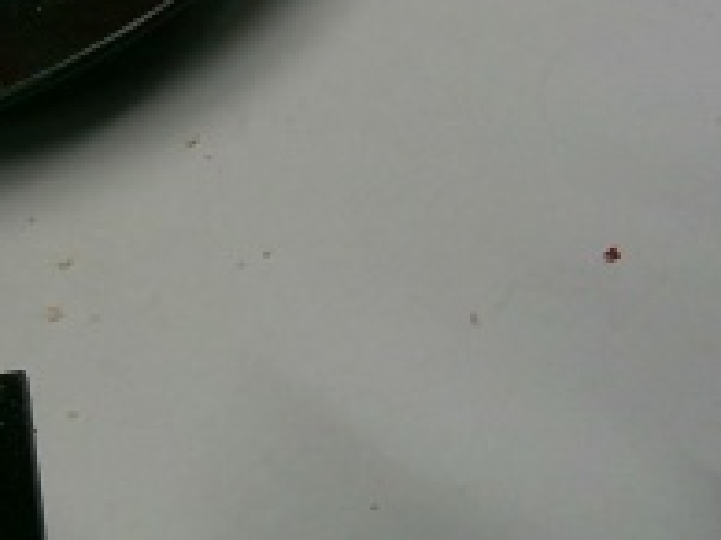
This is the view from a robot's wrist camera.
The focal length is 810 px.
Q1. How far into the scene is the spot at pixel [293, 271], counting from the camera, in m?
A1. 0.153 m

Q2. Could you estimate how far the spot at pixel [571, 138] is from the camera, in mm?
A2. 159 mm

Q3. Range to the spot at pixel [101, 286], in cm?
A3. 16.1 cm

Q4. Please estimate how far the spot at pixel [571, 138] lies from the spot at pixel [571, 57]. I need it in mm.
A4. 24 mm

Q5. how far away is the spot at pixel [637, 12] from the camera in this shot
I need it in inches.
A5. 7.0 in

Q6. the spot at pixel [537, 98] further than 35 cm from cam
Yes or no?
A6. No

